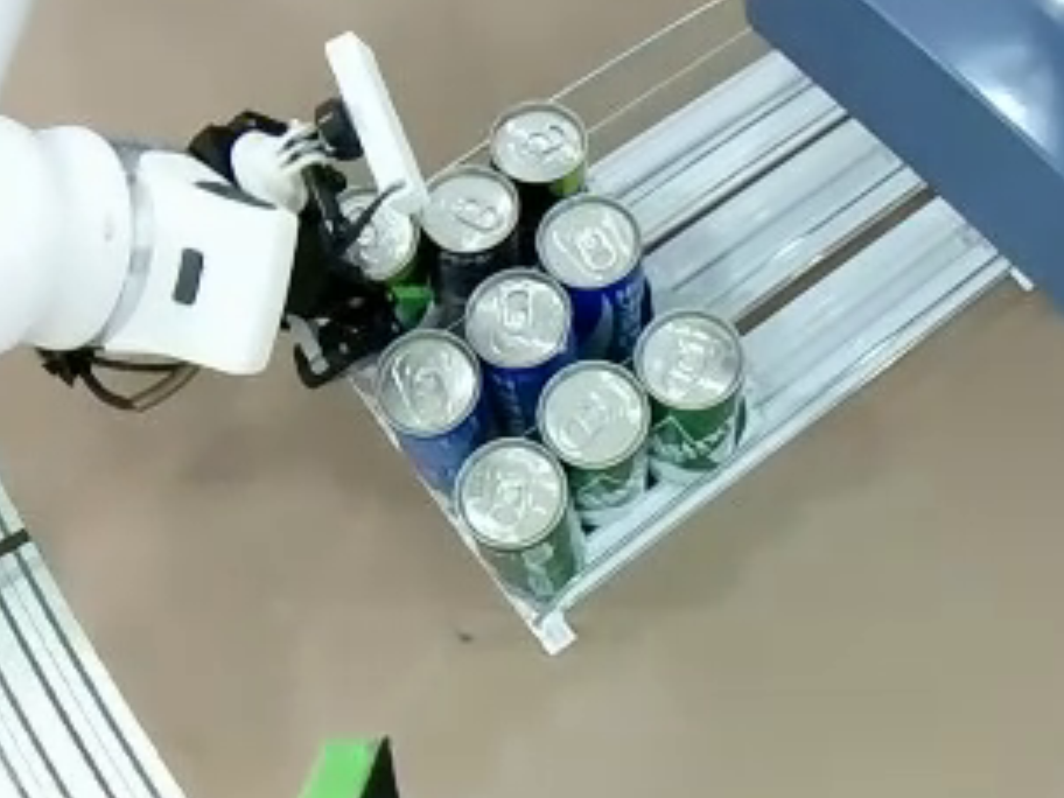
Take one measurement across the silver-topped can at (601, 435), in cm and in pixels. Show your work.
Physical span ~ 4.5 cm
Opposite edges: (562, 457), (648, 411)
Span in the image = sqrt((648 - 562)**2 + (457 - 411)**2) = 98 px
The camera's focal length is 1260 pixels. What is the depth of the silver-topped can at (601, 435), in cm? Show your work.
Distance from the camera = focal length * physical span / span in the image = 1260 * 4.5 / 98 = 57.9 cm
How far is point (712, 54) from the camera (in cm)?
80.6
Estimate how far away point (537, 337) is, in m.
0.587
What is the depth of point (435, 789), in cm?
65.8
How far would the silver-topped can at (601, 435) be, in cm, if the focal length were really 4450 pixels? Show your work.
Distance from the camera = focal length * physical span / span in the image = 4450 * 4.5 / 98 = 204.3 cm
